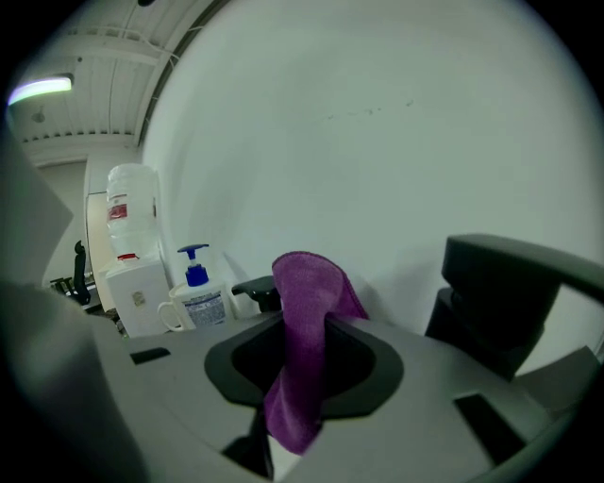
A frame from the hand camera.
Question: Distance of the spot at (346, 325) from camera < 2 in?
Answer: No.

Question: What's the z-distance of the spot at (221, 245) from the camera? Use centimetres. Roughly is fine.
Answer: 21 cm.

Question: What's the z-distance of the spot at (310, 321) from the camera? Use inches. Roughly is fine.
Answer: 3 in.

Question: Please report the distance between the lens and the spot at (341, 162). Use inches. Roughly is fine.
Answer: 4 in.

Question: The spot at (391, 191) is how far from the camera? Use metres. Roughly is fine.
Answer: 0.09 m.

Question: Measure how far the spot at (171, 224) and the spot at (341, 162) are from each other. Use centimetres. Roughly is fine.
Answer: 53 cm.

